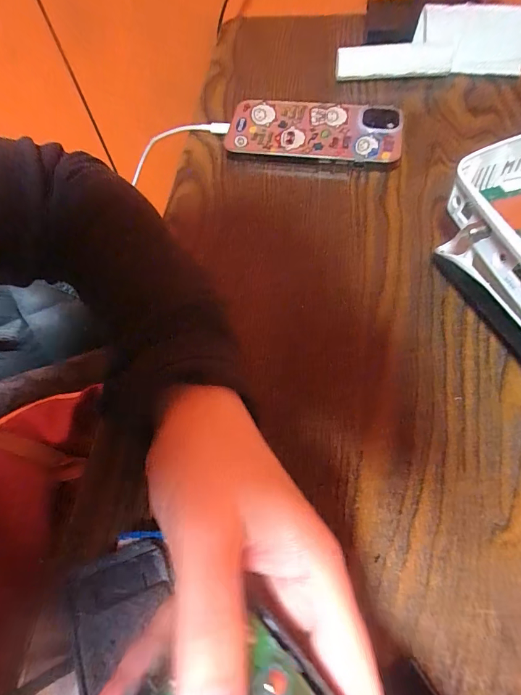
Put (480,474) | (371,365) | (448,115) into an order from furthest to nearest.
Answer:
(448,115) > (371,365) > (480,474)

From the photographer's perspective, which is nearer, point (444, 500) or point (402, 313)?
point (444, 500)

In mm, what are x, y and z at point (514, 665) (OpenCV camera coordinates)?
(109, 136, 164)

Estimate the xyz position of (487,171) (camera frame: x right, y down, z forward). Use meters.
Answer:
(0.138, -0.107, 0.232)

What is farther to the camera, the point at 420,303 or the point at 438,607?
the point at 420,303

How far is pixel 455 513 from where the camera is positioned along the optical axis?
0.631 feet

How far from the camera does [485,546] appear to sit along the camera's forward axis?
0.606 ft

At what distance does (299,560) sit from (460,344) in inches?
6.79

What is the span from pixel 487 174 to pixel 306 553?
23.9cm

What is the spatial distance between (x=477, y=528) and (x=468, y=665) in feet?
0.18

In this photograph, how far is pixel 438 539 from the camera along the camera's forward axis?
0.19 metres

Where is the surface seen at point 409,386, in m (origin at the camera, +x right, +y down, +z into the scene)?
(0.087, 0.023, 0.223)

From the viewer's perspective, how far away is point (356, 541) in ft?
0.62

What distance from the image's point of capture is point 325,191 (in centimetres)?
30.4

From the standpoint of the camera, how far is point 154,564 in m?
0.17

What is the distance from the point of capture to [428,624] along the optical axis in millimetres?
172

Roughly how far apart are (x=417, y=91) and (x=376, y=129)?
3.28 inches

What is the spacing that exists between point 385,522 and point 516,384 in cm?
11.1

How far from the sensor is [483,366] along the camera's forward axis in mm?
225

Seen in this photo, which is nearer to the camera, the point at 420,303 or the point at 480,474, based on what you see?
the point at 480,474

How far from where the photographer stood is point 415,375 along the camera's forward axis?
22.6cm

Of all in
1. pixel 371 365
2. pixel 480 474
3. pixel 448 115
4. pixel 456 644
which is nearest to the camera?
pixel 456 644

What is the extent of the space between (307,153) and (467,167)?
122mm
